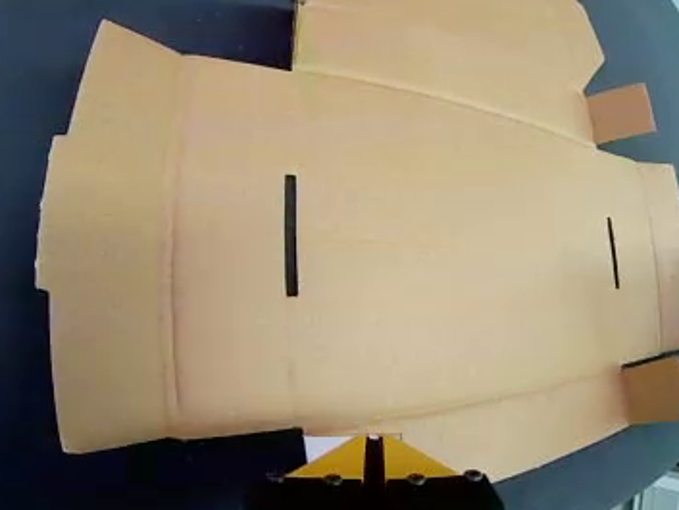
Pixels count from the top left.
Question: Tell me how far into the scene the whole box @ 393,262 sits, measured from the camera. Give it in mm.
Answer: Approximately 153 mm.

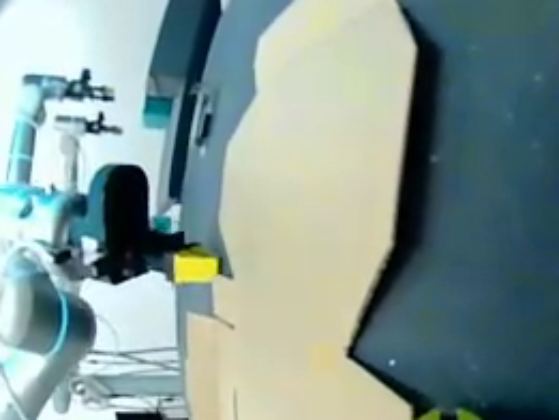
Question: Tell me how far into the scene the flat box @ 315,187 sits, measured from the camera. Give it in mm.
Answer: Approximately 199 mm.

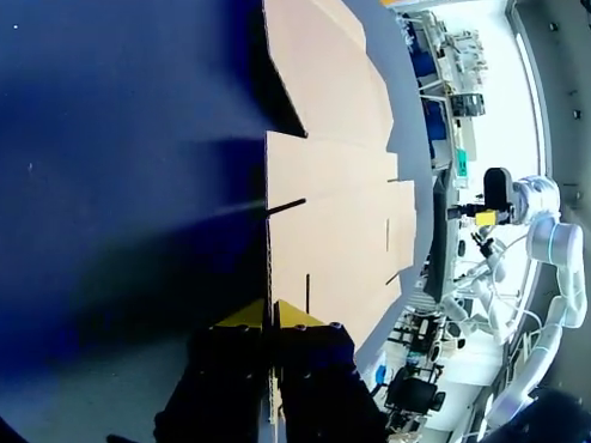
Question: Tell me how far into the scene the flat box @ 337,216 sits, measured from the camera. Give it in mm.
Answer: Approximately 189 mm.

